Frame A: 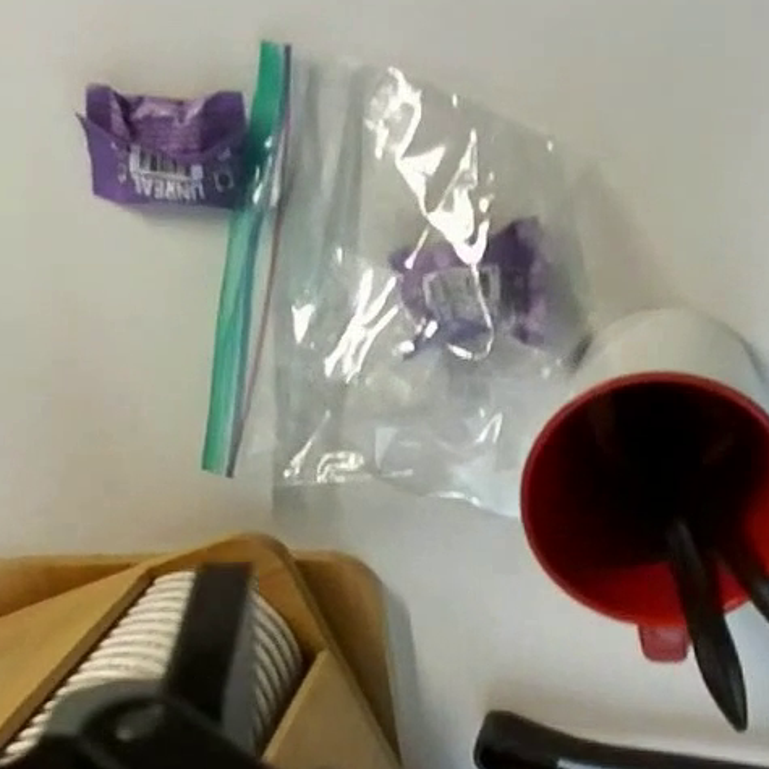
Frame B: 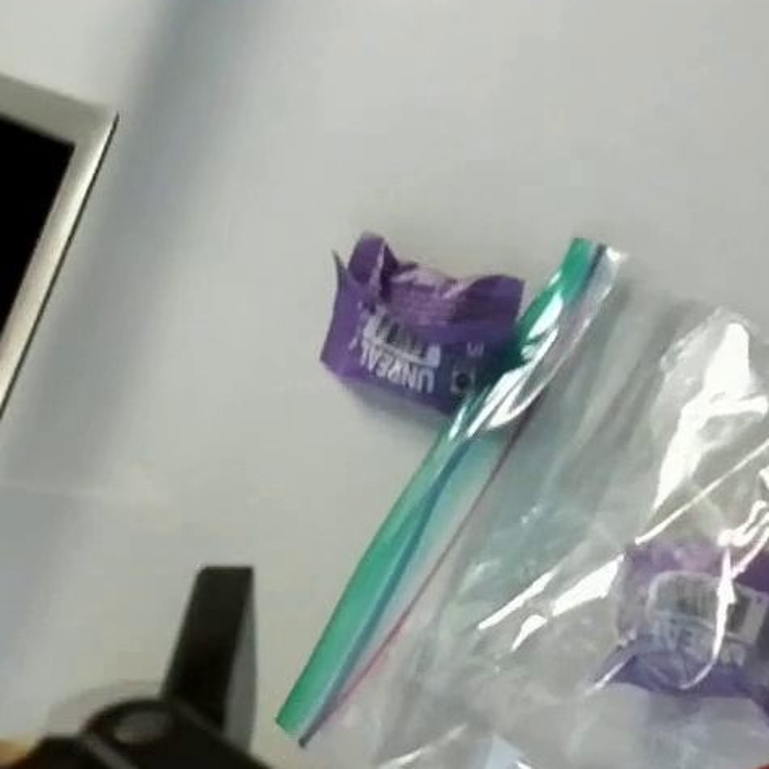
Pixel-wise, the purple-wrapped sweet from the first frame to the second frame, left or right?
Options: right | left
right
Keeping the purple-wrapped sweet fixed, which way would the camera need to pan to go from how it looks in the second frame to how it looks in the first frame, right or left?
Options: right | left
right
